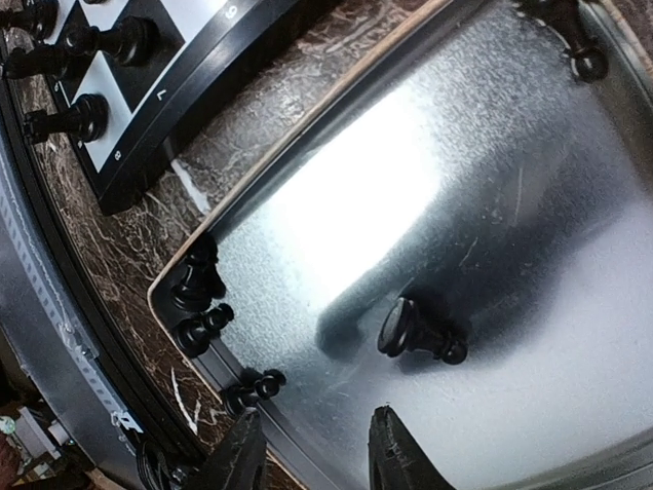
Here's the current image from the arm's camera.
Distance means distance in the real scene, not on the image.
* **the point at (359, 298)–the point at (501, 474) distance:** 94 millimetres
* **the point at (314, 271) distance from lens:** 105 millimetres
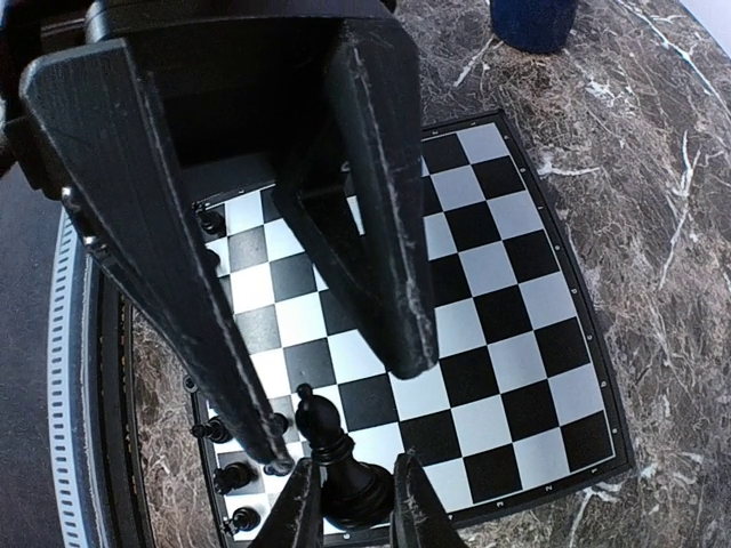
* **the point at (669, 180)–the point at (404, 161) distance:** 315 millimetres
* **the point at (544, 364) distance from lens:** 219 millimetres
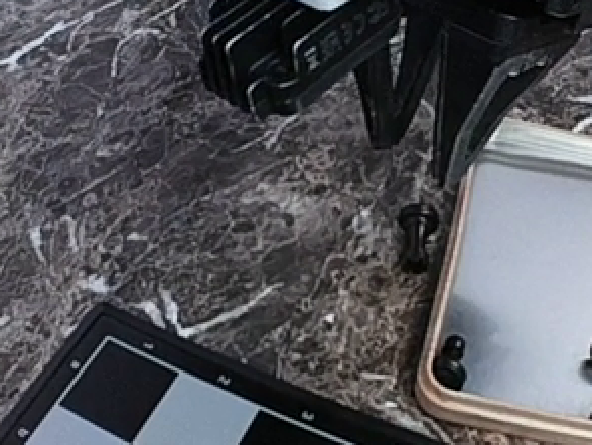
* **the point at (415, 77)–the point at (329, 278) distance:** 89 millimetres
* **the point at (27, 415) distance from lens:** 223 millimetres
